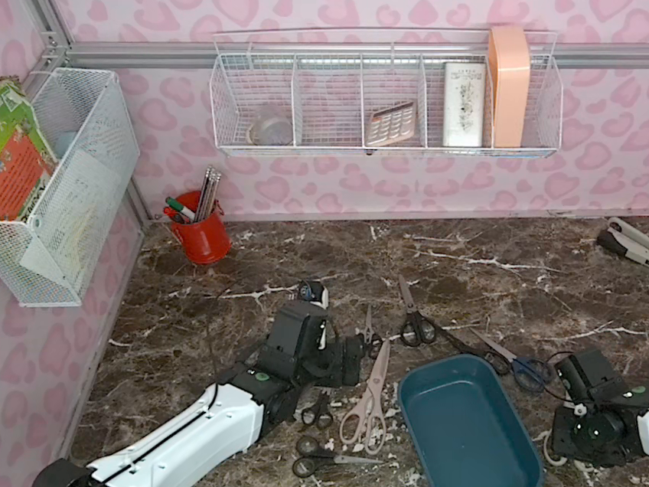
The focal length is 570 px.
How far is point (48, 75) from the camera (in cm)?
89.0
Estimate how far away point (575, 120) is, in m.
1.098
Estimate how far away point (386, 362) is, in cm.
100.2
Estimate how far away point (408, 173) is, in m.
1.189
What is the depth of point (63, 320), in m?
1.004
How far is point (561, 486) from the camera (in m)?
0.872
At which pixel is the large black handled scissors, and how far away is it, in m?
(417, 329), 1.047 m
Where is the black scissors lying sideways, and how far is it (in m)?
(304, 465), 0.891 m
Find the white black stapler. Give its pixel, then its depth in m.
(637, 245), 1.150 m
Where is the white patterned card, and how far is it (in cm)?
(464, 86), 93.5 cm
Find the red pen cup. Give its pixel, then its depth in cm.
(206, 239), 113.4 cm
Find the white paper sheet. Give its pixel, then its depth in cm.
(88, 197), 88.7 cm
